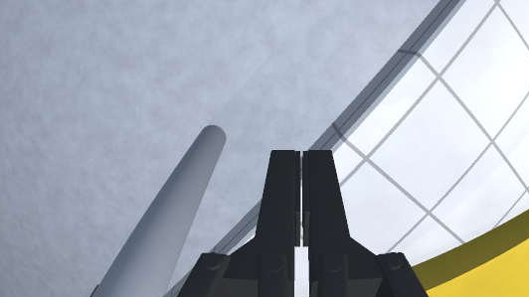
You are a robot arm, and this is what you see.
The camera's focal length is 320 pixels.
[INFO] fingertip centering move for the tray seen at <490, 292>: 5.9 in right, 5.6 in down.
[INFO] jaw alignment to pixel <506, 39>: 4.5 in right, 1.5 in up.
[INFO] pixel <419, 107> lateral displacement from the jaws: 2.4 in right.
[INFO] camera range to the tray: 7.5 in.
